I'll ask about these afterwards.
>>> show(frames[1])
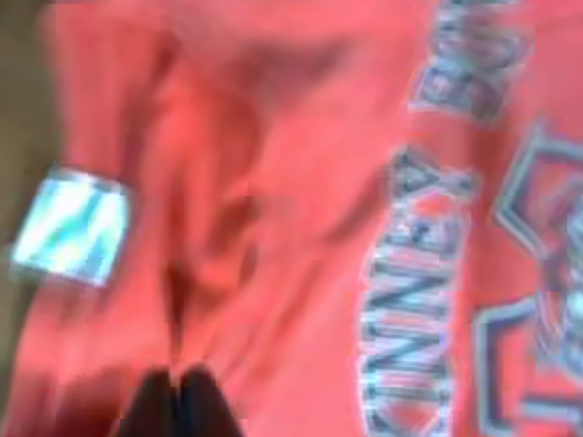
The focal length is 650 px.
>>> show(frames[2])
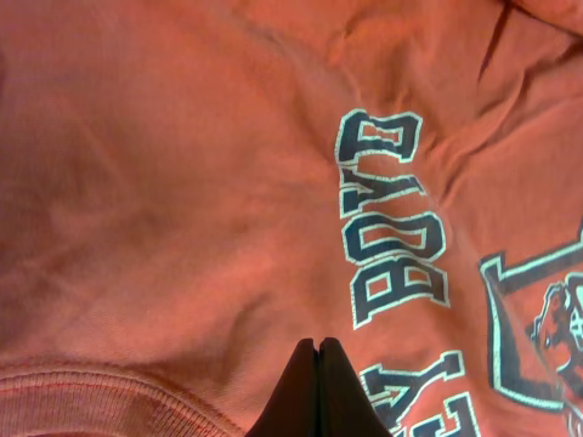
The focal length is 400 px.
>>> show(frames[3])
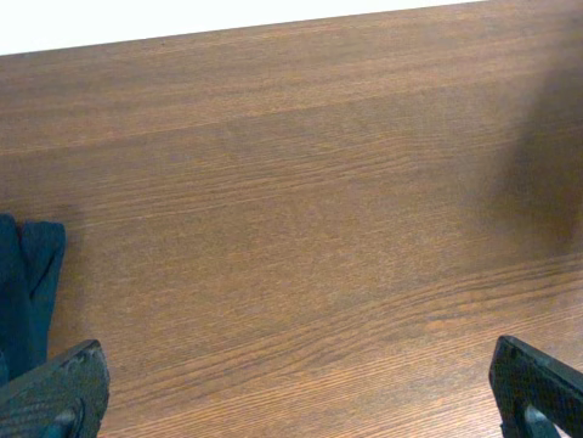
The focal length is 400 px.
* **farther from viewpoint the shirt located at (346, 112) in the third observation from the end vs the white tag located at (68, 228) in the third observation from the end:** the shirt
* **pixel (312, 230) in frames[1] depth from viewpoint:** 26.5 centimeters
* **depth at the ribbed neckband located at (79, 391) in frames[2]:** 13.0 centimeters
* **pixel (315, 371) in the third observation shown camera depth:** 33.4 centimeters
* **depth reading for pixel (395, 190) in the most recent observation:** 41.6 centimeters
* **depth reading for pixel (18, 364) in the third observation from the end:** 22.3 centimeters
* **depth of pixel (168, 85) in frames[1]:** 23.3 centimeters
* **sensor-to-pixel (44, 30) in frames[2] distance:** 13.7 centimeters
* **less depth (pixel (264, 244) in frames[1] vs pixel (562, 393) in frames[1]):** pixel (264, 244) in frames[1]
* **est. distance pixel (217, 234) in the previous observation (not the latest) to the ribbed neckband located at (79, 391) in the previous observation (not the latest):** 6.6 centimeters
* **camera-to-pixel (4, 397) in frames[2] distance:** 12.7 centimeters
